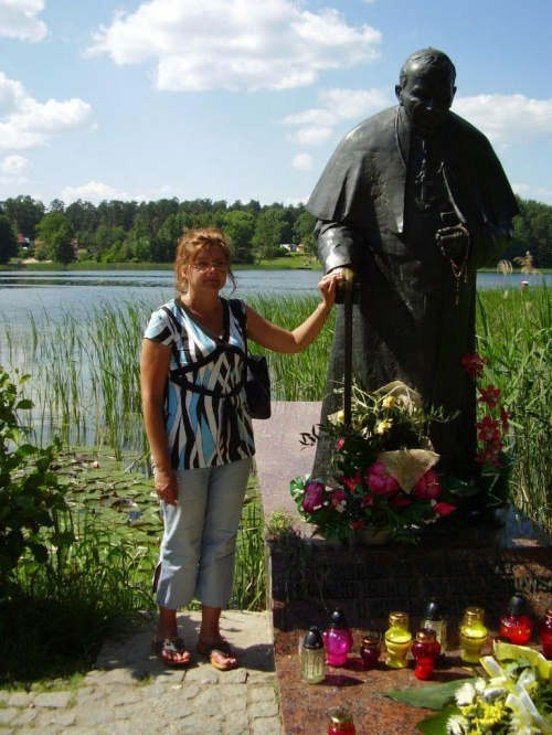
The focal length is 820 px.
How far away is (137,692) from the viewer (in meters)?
3.13

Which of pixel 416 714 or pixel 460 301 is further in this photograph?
pixel 460 301

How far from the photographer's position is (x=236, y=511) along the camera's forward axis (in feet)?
10.7

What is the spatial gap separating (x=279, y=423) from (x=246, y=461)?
2.26 metres

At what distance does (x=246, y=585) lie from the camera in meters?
4.38

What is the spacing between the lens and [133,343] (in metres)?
9.05

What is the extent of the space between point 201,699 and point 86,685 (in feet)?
1.52

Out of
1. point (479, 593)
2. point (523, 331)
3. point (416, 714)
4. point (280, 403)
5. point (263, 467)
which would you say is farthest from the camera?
point (280, 403)

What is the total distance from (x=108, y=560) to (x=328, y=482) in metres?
1.30

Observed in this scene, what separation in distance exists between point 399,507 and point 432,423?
0.47 m

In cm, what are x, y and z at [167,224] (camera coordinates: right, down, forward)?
(-489, -643, 3706)

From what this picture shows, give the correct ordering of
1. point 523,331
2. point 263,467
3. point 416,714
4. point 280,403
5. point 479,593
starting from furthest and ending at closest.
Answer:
point 280,403
point 523,331
point 263,467
point 479,593
point 416,714

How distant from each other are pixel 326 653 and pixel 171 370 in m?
1.16

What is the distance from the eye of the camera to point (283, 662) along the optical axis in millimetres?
2932

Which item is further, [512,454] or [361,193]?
[512,454]

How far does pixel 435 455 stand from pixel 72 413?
5788 millimetres

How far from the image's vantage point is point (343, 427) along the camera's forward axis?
3205 millimetres

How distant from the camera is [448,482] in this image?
3.44 meters

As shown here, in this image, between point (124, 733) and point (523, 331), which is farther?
point (523, 331)

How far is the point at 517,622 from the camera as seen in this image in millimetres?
2992

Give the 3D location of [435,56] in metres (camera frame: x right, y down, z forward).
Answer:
(0.60, -1.18, 3.12)

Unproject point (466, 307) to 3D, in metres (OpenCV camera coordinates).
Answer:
(0.80, -0.25, 3.45)

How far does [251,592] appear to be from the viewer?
4363 millimetres
